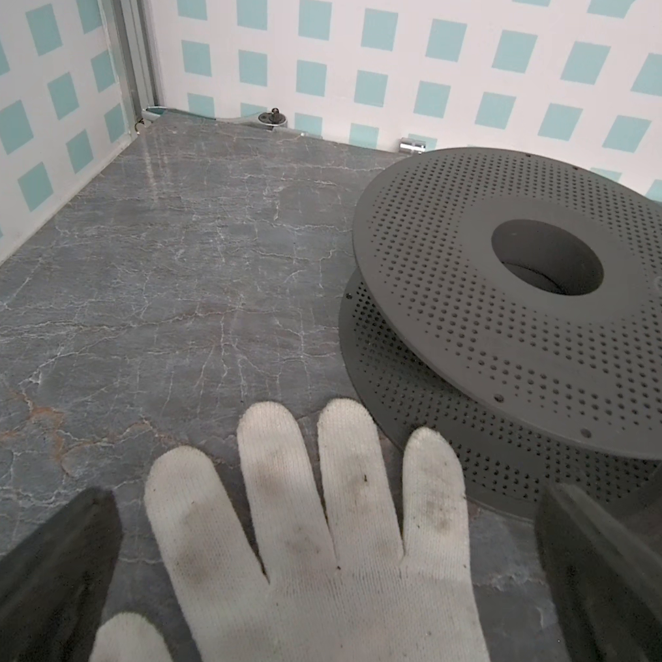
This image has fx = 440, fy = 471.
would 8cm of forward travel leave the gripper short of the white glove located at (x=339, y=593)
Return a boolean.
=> False
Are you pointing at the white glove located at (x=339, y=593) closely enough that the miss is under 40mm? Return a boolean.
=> False
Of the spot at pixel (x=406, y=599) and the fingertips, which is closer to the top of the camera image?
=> The fingertips
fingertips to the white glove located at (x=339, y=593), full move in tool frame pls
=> Right: 0.7cm / down: 8.8cm / forward: 3.2cm
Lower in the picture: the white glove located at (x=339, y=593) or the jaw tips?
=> The white glove located at (x=339, y=593)
